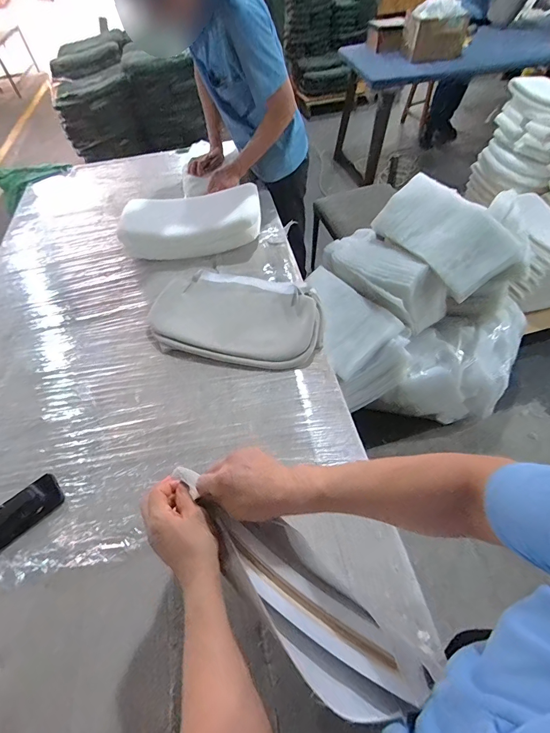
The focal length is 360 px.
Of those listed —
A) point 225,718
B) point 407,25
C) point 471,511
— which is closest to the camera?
point 225,718

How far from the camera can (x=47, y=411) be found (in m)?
0.88

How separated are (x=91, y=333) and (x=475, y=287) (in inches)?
48.78

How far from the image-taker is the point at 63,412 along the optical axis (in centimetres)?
86.9

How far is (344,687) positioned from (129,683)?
369 millimetres

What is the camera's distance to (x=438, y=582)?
1.20 m

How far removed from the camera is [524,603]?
0.29 m

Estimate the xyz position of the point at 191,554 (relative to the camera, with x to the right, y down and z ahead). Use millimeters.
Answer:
(-101, 227, 442)

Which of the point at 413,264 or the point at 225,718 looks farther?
the point at 413,264

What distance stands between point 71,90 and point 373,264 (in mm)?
2004

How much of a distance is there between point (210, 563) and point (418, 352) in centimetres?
111.4

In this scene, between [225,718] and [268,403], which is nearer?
[225,718]

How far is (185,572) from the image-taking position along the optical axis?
43.5 cm

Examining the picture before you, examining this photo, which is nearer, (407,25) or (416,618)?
(416,618)

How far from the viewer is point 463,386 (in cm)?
141.0

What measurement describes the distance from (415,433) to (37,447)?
1.38 meters

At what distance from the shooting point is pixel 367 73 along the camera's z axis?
2.28m

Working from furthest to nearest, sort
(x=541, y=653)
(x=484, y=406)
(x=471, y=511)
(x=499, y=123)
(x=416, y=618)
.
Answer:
(x=499, y=123)
(x=484, y=406)
(x=416, y=618)
(x=471, y=511)
(x=541, y=653)

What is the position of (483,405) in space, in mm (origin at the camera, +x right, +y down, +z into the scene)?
(852, 158, 1487)

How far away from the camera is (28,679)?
0.57 meters

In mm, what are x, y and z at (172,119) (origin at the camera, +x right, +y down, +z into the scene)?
(-592, -1421, 2096)

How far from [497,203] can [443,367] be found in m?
0.59

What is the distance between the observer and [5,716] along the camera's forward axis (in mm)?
545
